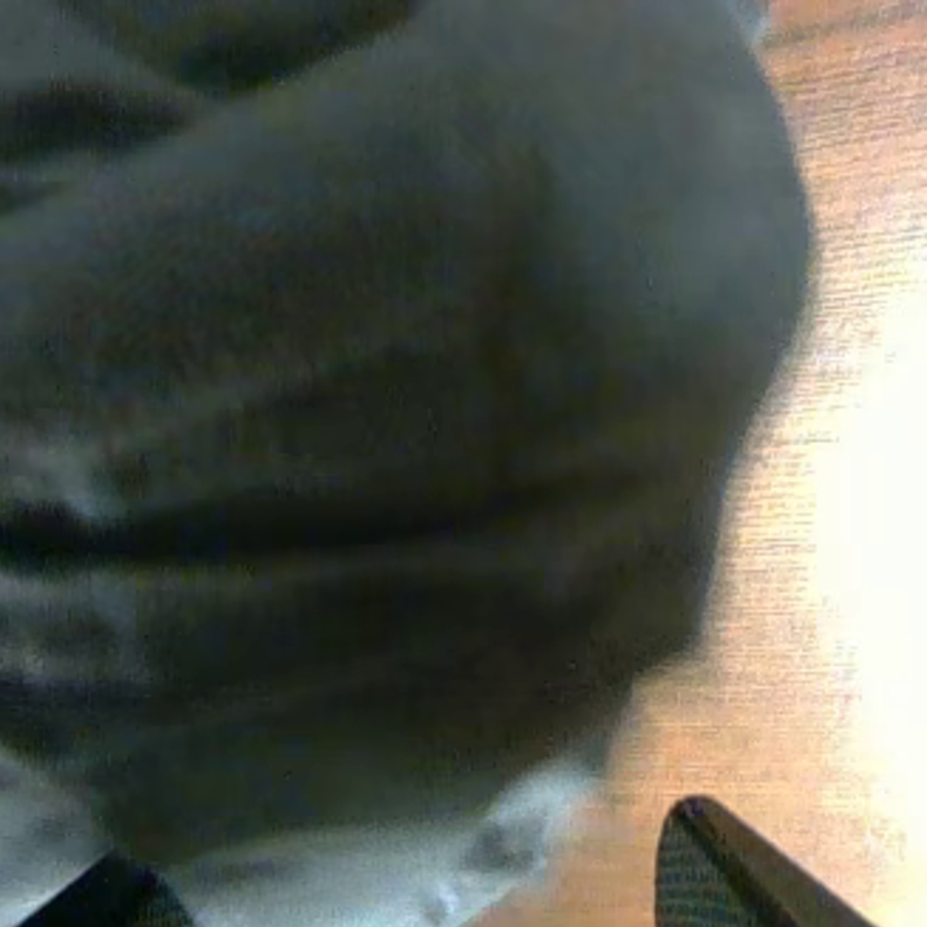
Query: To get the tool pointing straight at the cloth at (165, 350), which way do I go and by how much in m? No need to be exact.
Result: left 0.05 and up 0.03
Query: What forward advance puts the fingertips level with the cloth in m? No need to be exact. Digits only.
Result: 0.08
